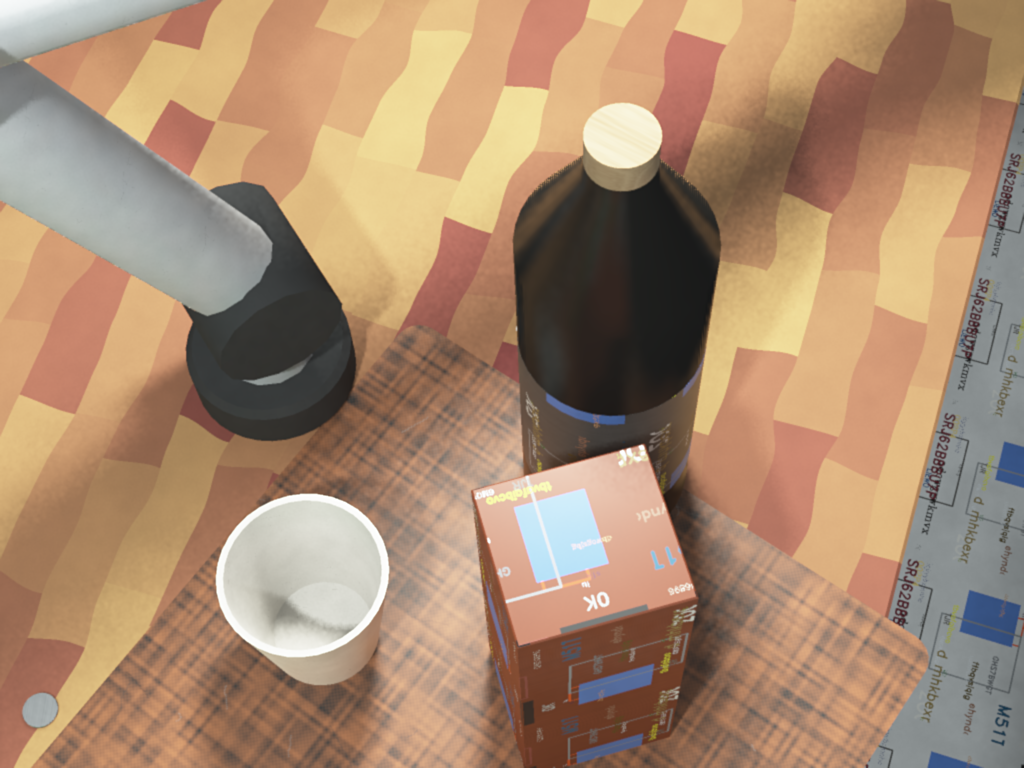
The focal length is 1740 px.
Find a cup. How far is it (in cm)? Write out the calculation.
Position in the image: (306, 586)
Opposite edges: (287, 672), (315, 495)
Apparent size = sqrt((315 - 287)^2 + (672 - 495)^2) = 179 px
True size: about 8.6 cm
Depth = focal length * true size / apparent size = 1740 * 8.6 / 179 = 83.6 cm
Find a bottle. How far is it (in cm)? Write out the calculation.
Position in the image: (614, 302)
Opposite edges: (515, 287), (710, 318)
Apparent size = sqrt((710 - 515)^2 + (318 - 287)^2) = 197 px
True size: about 8.6 cm
Depth = focal length * true size / apparent size = 1740 * 8.6 / 197 = 76.0 cm
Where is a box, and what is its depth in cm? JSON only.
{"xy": [584, 606], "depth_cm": 69.0}
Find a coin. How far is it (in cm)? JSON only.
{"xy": [40, 710], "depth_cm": 88.7}
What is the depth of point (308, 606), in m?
0.91
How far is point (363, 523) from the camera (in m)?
0.84
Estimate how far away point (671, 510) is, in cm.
92.9
